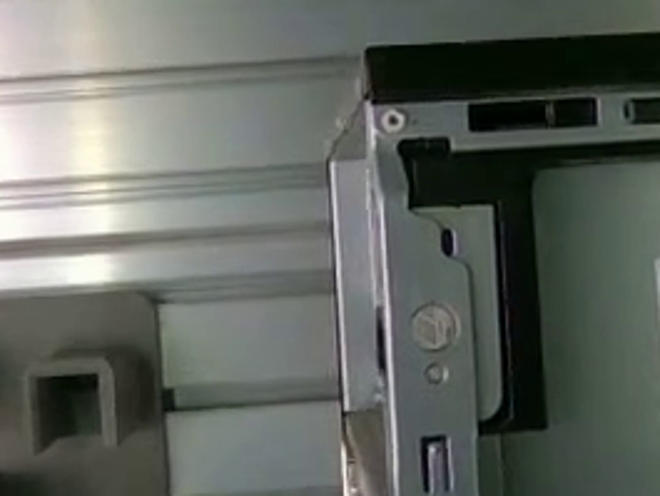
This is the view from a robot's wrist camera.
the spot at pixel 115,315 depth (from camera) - 36.2 cm
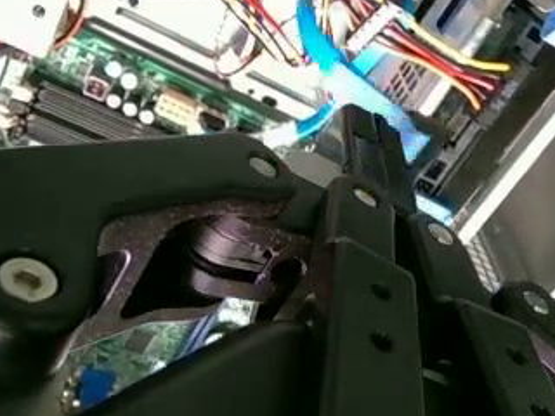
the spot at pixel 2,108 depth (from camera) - 35.3 cm
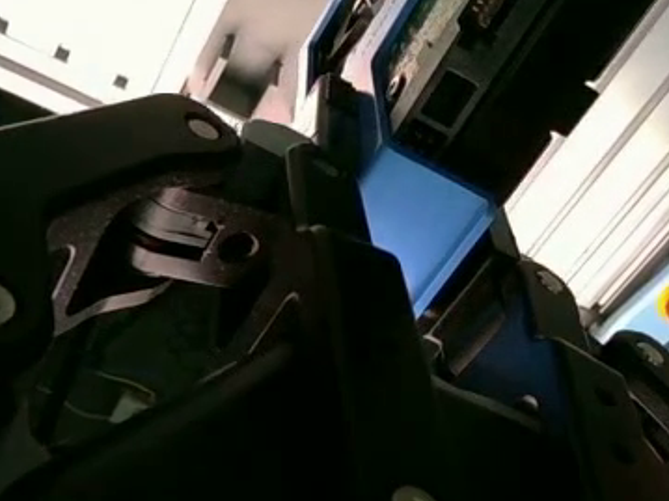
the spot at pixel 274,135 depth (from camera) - 12.8 cm
